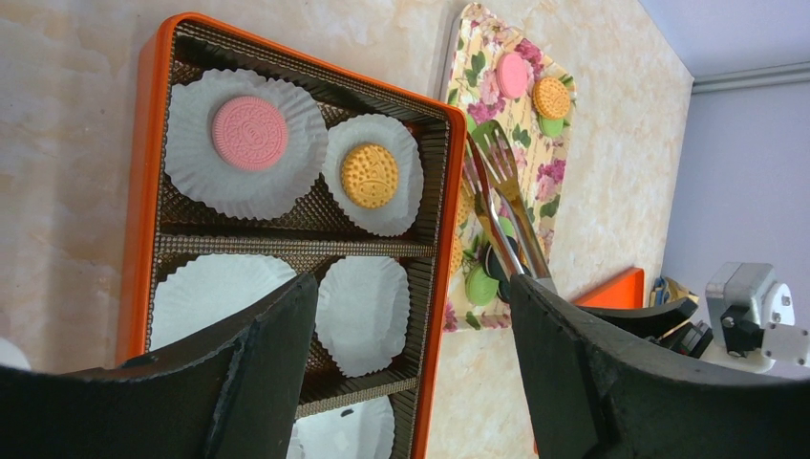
Input: Which one is closer to the fingertips here, the tray near column 178, row 229 or the pink cookie near column 248, row 129?
Output: the tray
Input: I want to know how far the orange cookie near column 370, row 172 is from the camera.
Output: 0.307 m
Input: With a tolerance of 0.05 m, is the gripper pointed at the orange cookie near column 370, row 172? (yes/no)
Output: no
